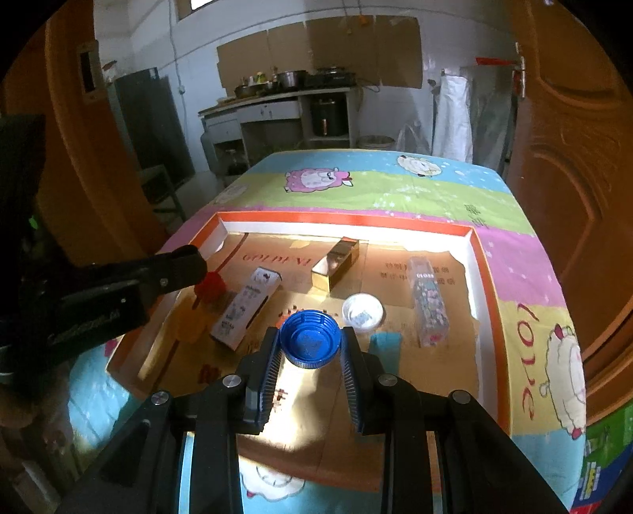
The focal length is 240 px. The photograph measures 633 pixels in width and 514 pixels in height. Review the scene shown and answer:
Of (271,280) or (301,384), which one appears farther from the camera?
(271,280)

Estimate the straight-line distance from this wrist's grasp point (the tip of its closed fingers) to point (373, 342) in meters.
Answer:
0.054

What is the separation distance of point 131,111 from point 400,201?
274.1 cm

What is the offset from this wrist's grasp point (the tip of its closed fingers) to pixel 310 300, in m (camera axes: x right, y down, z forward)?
(-0.002, -0.011, 0.076)

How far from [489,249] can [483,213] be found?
0.087 meters

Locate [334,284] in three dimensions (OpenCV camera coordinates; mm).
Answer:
(20, 12, 213)

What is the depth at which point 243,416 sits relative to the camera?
0.210ft

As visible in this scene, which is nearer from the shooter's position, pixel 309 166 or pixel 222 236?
pixel 222 236

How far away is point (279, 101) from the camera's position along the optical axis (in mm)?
1364

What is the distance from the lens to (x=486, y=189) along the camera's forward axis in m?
0.331

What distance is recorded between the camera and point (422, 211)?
29.1 centimetres

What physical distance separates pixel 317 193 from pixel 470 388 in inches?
12.61

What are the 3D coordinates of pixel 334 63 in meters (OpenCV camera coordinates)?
(0.183, -1.665, 1.425)

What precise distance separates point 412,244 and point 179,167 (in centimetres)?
294.9

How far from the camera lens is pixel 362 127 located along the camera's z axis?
67.72 inches

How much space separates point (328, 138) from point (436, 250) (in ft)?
5.188

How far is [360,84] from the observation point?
1.479 m

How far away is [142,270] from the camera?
10.0cm

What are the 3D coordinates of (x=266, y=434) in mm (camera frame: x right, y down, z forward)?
(-30, 110, 135)

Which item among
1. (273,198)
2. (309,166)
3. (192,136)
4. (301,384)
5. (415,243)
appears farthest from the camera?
(192,136)

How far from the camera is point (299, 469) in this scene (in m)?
0.114

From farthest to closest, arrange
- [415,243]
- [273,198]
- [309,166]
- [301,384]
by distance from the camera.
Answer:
[309,166]
[273,198]
[415,243]
[301,384]

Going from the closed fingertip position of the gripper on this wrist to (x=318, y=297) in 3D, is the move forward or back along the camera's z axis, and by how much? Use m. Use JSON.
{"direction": "forward", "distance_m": 0.078}

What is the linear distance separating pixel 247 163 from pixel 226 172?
0.316 m

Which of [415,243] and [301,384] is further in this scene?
[415,243]

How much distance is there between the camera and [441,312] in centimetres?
15.7

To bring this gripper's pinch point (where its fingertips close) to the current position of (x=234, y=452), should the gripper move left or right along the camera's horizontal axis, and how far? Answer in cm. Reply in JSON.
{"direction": "left", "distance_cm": 2.1}
